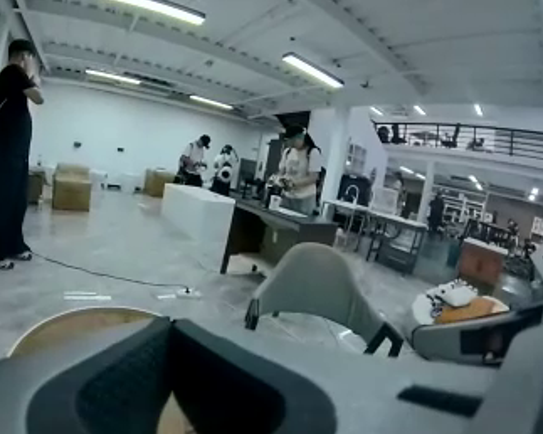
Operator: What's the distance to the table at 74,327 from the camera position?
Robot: 24.5in.
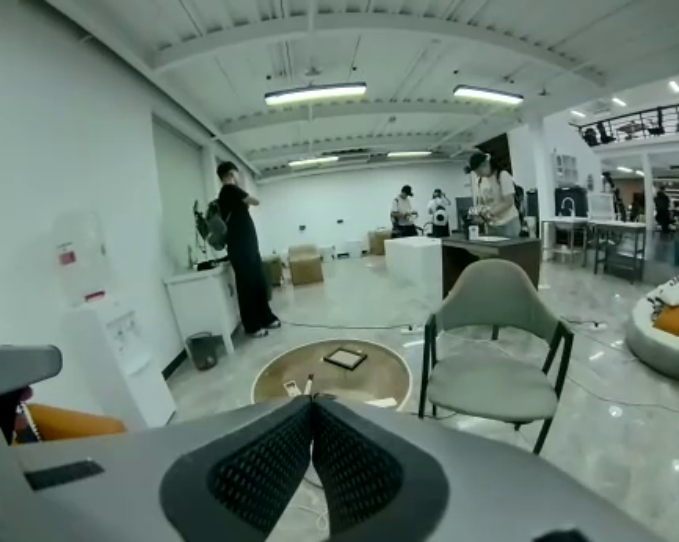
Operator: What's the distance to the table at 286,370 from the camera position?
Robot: 37.7in.
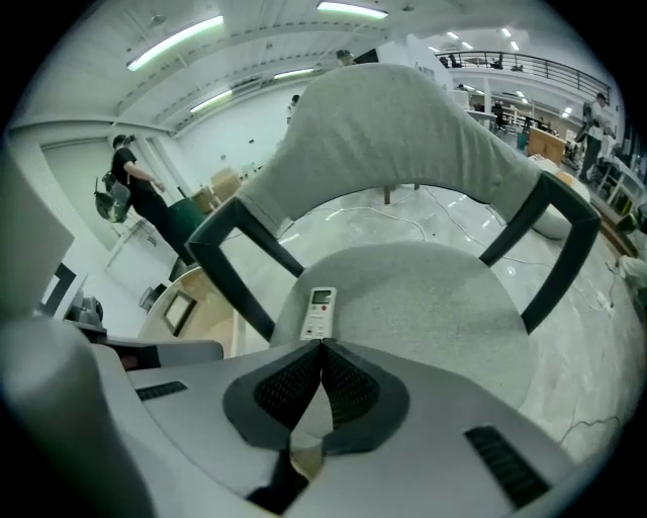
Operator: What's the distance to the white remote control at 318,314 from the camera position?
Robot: 8.9in.
